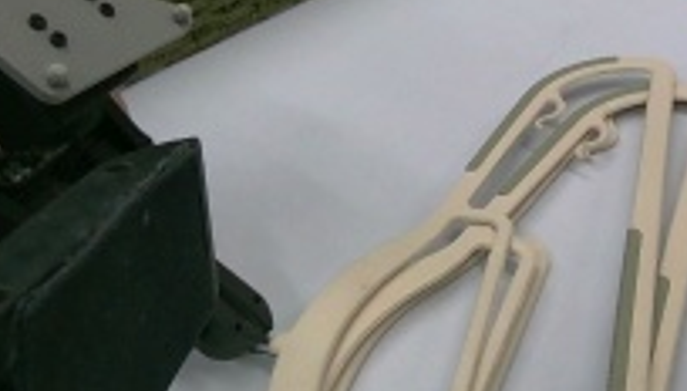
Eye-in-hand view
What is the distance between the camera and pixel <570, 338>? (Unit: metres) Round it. 0.26
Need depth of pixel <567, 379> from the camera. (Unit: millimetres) 254
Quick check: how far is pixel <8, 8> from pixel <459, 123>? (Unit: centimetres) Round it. 22
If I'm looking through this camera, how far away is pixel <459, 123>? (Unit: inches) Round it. 15
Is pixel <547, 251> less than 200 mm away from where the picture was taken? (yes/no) No
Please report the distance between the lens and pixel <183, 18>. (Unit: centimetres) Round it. 25
